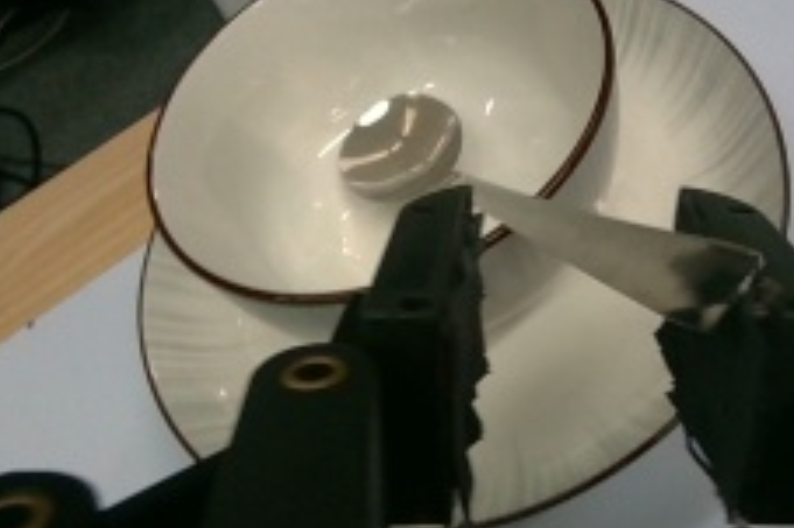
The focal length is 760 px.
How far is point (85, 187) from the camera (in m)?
0.328
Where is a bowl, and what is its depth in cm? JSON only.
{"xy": [456, 15], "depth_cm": 20.9}
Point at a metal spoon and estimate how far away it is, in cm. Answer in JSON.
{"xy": [407, 134], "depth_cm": 21.5}
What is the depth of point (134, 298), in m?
0.257
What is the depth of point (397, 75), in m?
0.219
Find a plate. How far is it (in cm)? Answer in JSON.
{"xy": [571, 393], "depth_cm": 18.8}
